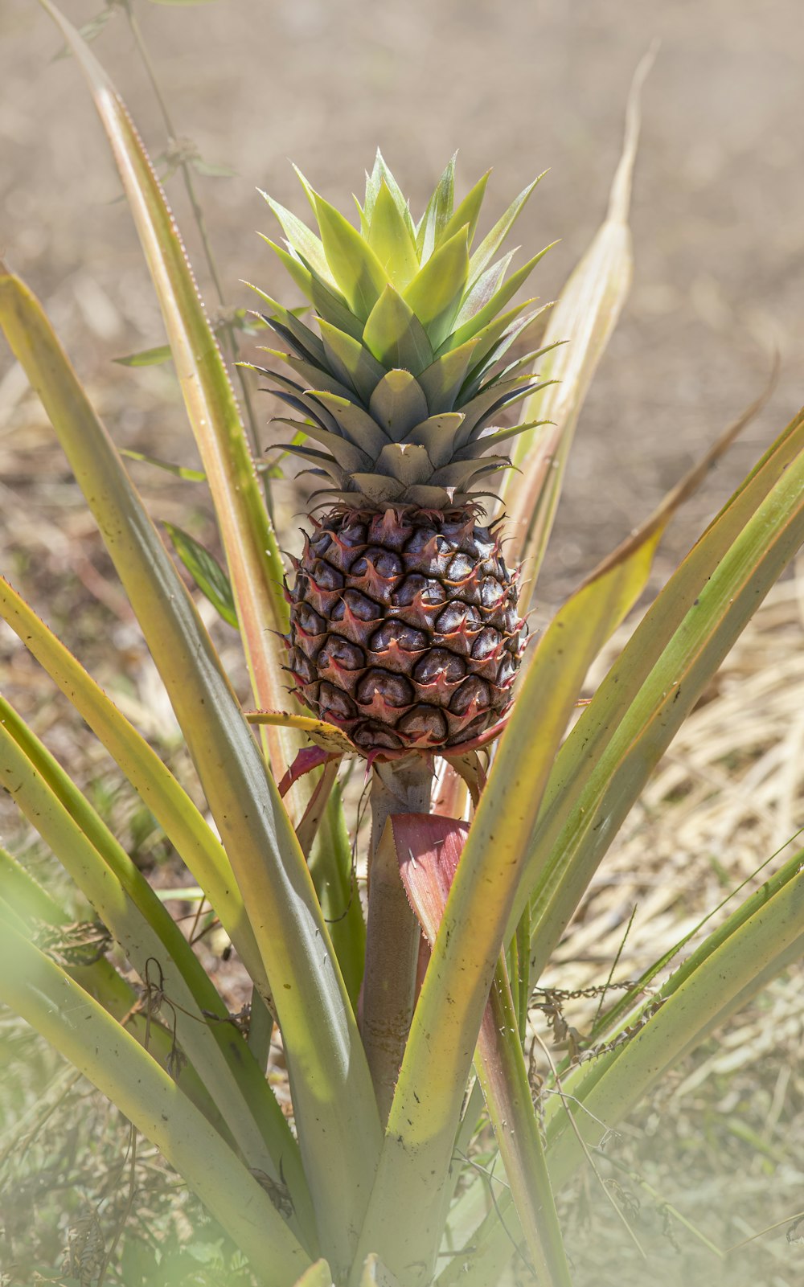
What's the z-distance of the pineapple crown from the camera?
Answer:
54.4 cm.
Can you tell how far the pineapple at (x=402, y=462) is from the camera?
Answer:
Estimated at 55.2 cm.
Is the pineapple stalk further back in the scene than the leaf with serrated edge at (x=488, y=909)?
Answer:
Yes
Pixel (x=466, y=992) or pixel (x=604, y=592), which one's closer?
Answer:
Pixel (x=604, y=592), by the look of it.
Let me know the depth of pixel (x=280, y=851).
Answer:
About 48.5 cm.
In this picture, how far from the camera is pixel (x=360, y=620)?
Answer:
Looks like 54.8 cm.
